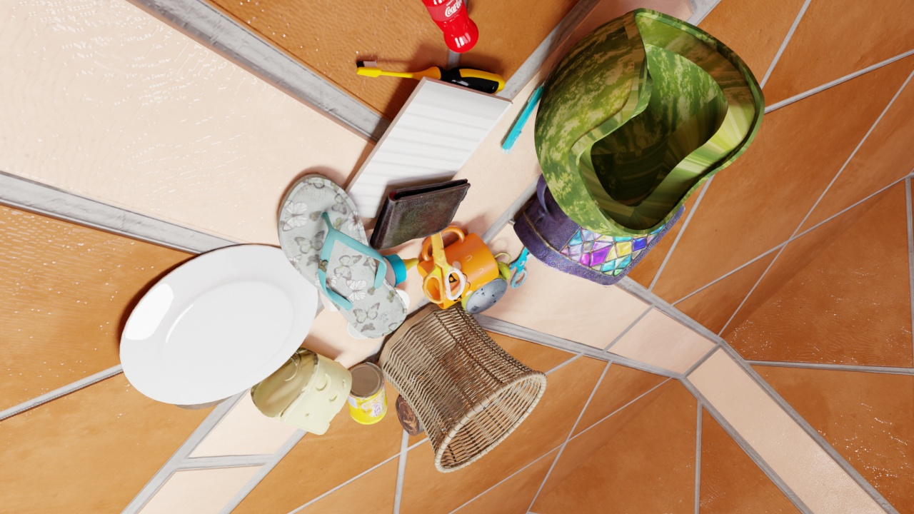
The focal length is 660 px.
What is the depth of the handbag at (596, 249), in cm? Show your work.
Opposite edges: (514, 227), (684, 207)
Actual span parallel to the image plane ≈ 26.2 cm
Span in pixels = √((684 - 514)² + (227 - 207)²) = 171 px
Distance from the camera = focal length · actual span / span in pixels = 660 · 26.2 / 171 = 101.1 cm
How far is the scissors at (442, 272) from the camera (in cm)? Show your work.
Opposite edges: (440, 231), (444, 308)
Actual span parallel to the image plane ≈ 10.7 cm
Span in pixels = √((444 - 440)² + (308 - 231)²) = 77 px
Distance from the camera = focal length · actual span / span in pixels = 660 · 10.7 / 77 = 91.7 cm
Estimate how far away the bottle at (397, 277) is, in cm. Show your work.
Opposite edges: (322, 298), (408, 296)
Actual span parallel to the image plane ≈ 11.7 cm
Span in pixels = √((408 - 322)² + (298 - 296)²) = 86 px
Distance from the camera = focal length · actual span / span in pixels = 660 · 11.7 / 86 = 89.8 cm
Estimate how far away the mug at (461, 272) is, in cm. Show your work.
Opposite edges: (416, 267), (501, 268)
Actual span parallel to the image plane ≈ 12.4 cm
Span in pixels = √((501 - 416)² + (268 - 267)²) = 85 px
Distance from the camera = focal length · actual span / span in pixels = 660 · 12.4 / 85 = 96.3 cm
